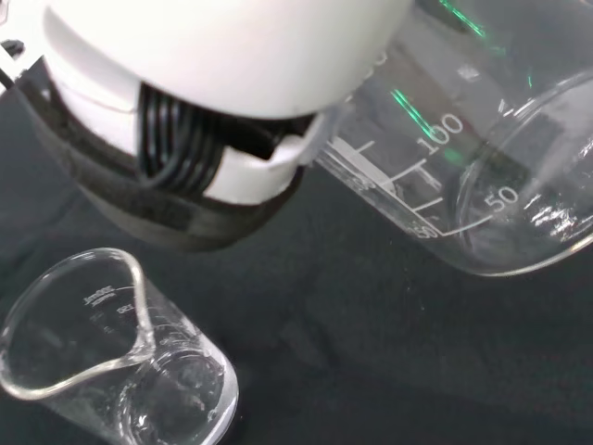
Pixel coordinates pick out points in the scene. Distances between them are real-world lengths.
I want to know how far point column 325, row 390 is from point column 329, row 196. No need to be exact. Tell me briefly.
They're about 0.13 metres apart.
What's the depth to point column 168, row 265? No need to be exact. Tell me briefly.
Close to 0.38 metres.
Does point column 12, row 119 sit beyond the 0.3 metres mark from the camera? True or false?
true
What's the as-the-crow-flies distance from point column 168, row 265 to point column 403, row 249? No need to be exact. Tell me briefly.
My estimate is 0.16 metres.
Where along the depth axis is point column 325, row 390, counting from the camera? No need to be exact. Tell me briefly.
It's roughly 0.28 metres from the lens.
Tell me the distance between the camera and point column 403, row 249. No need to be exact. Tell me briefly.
0.32 metres, roughly.
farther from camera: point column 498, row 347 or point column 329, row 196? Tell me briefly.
Point column 329, row 196, it's more distant.
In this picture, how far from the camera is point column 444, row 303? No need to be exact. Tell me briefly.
Its depth is about 0.29 metres.
